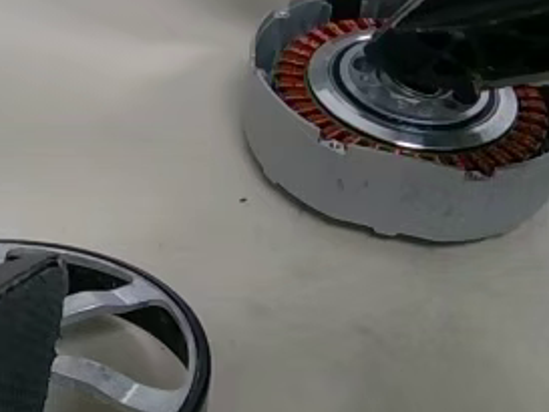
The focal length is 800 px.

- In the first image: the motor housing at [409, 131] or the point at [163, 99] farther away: The point at [163, 99].
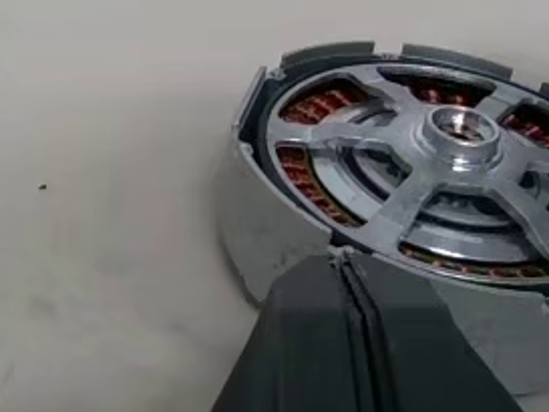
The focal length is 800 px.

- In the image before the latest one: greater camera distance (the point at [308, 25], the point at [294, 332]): The point at [308, 25].
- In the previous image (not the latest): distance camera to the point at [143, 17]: 0.271 metres.
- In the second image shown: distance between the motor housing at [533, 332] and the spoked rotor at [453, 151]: 0.039 metres.
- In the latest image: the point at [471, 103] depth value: 0.186 metres.
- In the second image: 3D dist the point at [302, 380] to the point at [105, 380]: 0.075 metres.
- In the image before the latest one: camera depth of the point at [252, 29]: 0.274 metres.
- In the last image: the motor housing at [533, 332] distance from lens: 0.138 metres.
